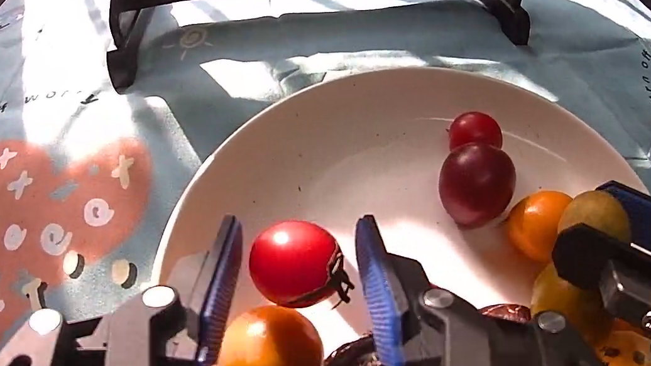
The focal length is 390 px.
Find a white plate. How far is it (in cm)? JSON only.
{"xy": [359, 142], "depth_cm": 21.2}
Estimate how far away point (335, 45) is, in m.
0.289
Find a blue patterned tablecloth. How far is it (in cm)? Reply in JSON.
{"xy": [44, 218], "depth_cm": 18.5}
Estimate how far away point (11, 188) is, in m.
0.194
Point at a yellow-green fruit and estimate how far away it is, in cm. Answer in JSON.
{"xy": [596, 215], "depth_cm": 8.9}
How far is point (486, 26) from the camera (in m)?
0.315
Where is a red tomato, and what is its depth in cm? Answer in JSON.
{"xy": [293, 262], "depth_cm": 10.2}
